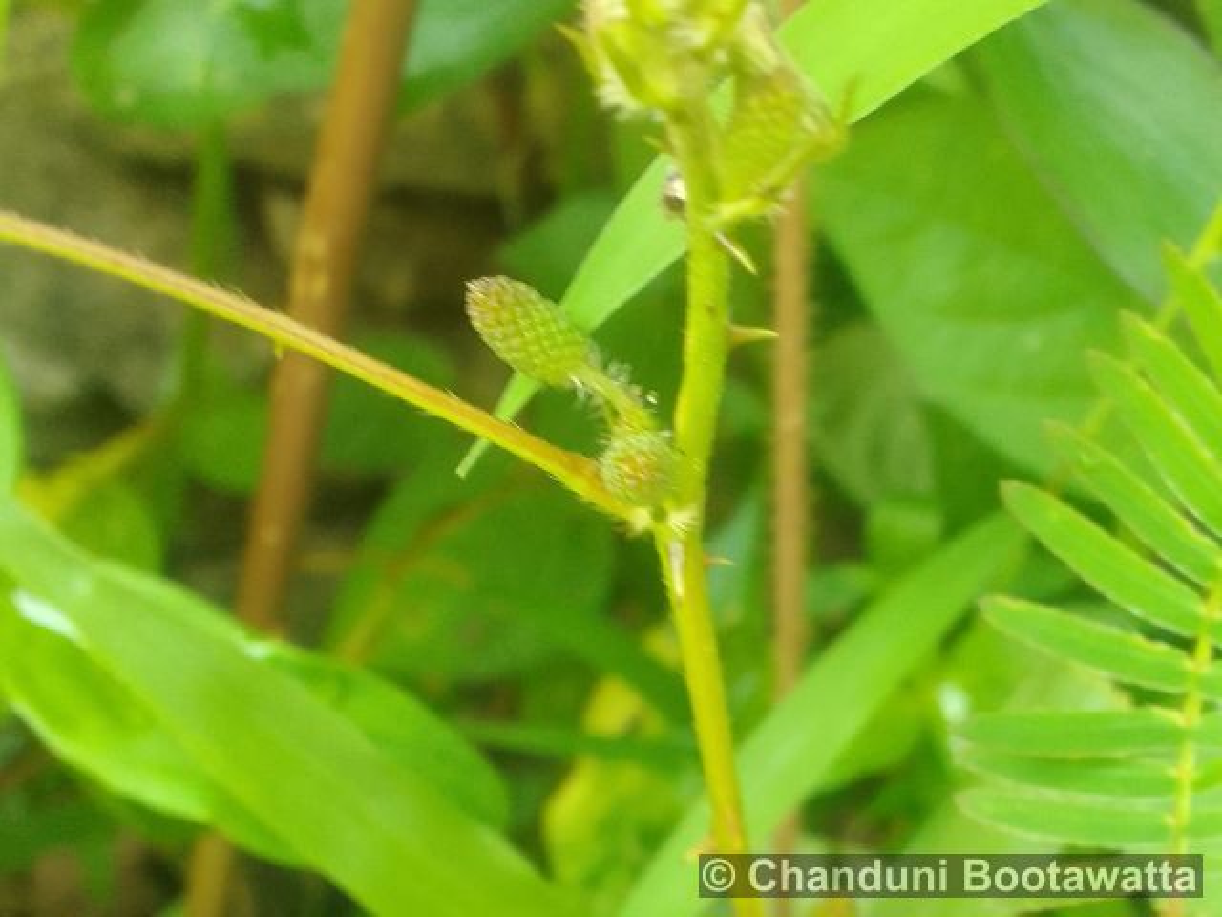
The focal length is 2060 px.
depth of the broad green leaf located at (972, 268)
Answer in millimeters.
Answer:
173 mm.
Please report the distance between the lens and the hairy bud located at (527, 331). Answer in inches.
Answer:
4.2 in.
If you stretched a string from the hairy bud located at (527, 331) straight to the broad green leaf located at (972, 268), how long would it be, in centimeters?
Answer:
7.6 cm.
